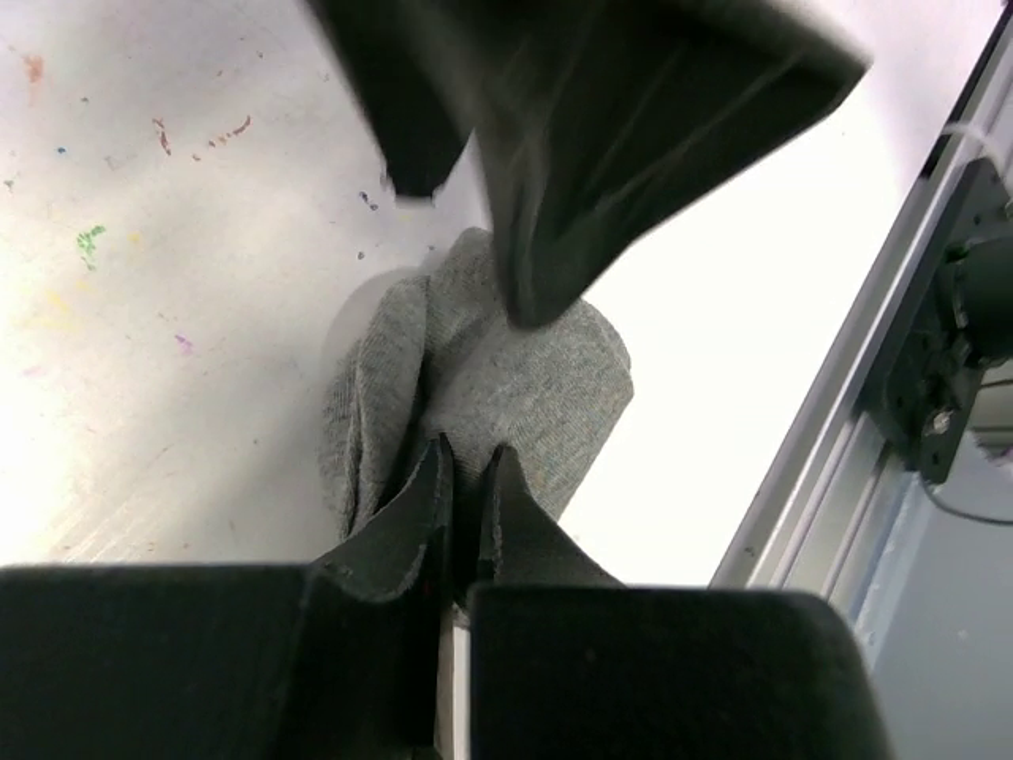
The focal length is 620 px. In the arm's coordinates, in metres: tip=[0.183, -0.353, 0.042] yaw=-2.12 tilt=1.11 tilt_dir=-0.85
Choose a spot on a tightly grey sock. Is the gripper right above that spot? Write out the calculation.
Tightly grey sock: pixel (437, 364)
Where the gripper would land: (425, 459)
Gap right in the picture ≈ -0.007 m
Gap up in the picture ≈ 0.024 m
Picture right, in the arm's axes = (cos(yaw), sin(yaw)) = (cos(-2.12), sin(-2.12)) = (-0.522, -0.853)
Picture up, in the arm's axes = (-sin(yaw), cos(yaw)) = (0.853, -0.522)
Move = gap right * picture right + gap up * picture up = -0.007 * (-0.522, -0.853) + 0.024 * (0.853, -0.522) = (0.024, -0.007) m
New position = tip + move = (0.183, -0.353) + (0.024, -0.007) = (0.207, -0.360) m
Length of the move = sqrt(0.024^2 + (-0.007)^2) = 0.025 m
Lined up (within 0.02 m)? 0.025 >= 0.02, so no
